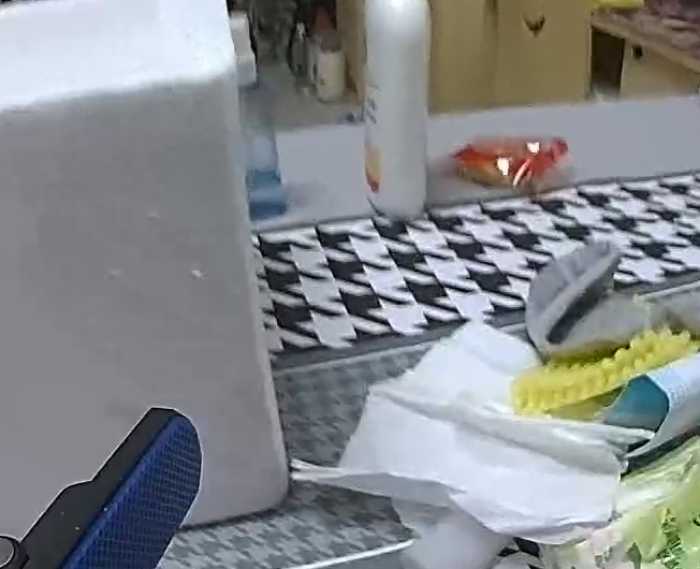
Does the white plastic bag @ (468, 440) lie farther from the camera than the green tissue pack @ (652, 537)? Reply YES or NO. YES
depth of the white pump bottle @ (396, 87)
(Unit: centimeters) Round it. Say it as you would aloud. Thirty-seven centimetres
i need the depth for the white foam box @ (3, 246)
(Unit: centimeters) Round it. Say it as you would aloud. Sixteen centimetres
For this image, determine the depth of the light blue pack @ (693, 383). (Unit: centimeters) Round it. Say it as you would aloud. Twenty centimetres
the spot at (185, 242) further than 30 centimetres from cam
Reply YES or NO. NO
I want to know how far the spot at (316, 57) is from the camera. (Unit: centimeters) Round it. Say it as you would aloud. Two hundred eighty-four centimetres
